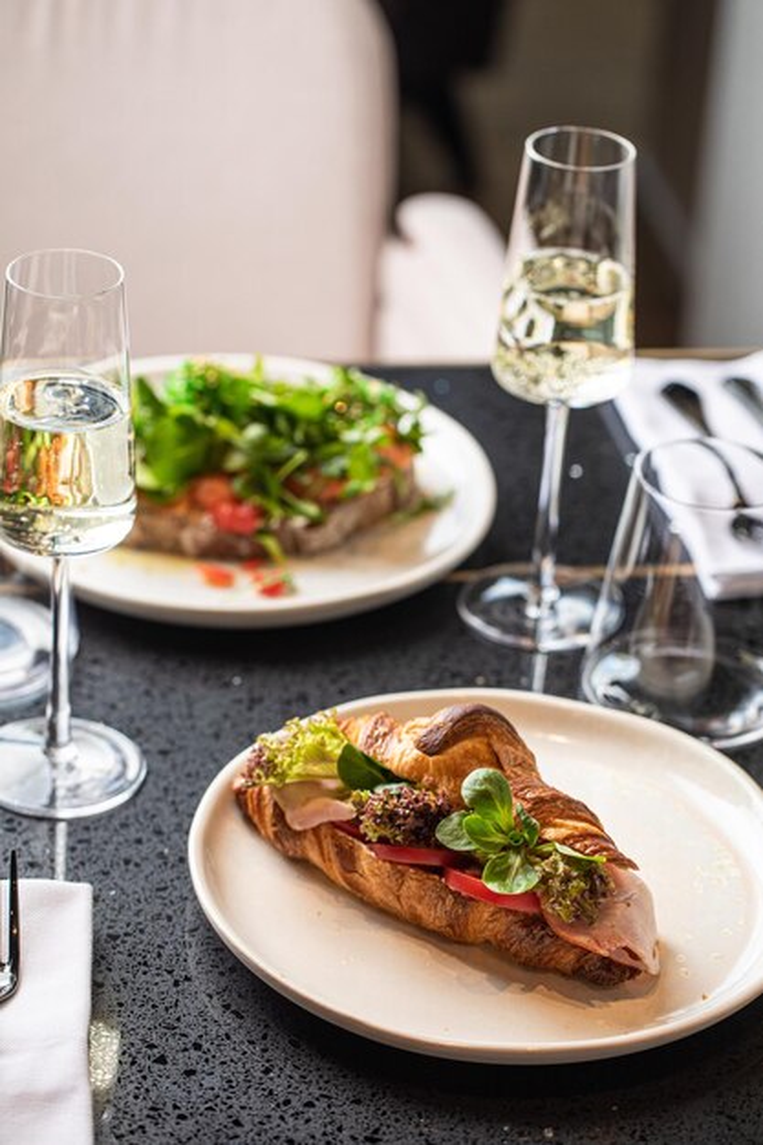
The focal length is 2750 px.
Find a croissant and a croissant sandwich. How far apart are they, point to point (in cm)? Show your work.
Croissant: pixel (430, 895), depth ≈ 104.8 cm
Croissant sandwich: pixel (454, 836), depth ≈ 103.7 cm
Gap in the image plane ≈ 2.5 cm
Depth gap = 104.8 - 103.7 = 1.1 cm
Straight-line distance = √(gap in the image plane² + depth gap²) = √(2.5² + 1.1²) = 2.7 cm
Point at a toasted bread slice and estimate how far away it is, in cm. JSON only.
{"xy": [290, 531], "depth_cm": 130.4}
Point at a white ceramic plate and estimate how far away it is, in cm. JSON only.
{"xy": [319, 575], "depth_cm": 129.3}
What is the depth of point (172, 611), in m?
1.247
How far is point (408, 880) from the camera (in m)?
1.050
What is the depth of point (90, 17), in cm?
174.8
